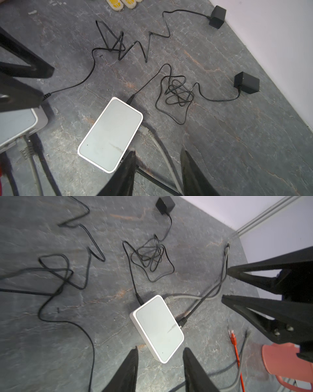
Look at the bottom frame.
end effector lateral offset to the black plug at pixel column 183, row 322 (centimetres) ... right by 5.9
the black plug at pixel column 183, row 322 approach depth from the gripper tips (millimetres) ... 133
